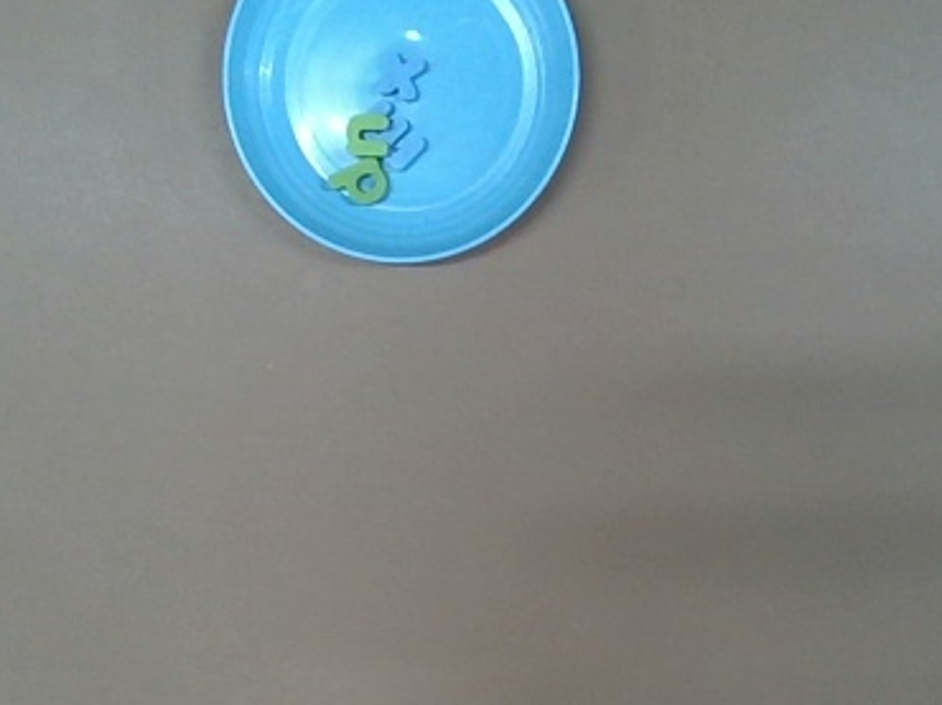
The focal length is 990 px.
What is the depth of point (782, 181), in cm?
57.4
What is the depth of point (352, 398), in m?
0.608
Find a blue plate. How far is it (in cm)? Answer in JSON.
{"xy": [400, 57], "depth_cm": 56.3}
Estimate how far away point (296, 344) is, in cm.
60.2
